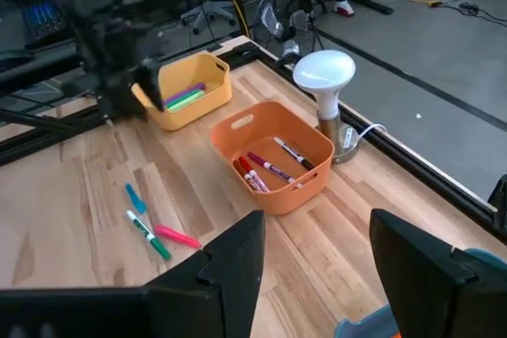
1. Relative to my gripper, is the pink marker located at <164, 231> on the left or the right?
left
2. Approach-axis distance from fingertips to the pink marker located at <164, 231>, please.
approx. 0.325m
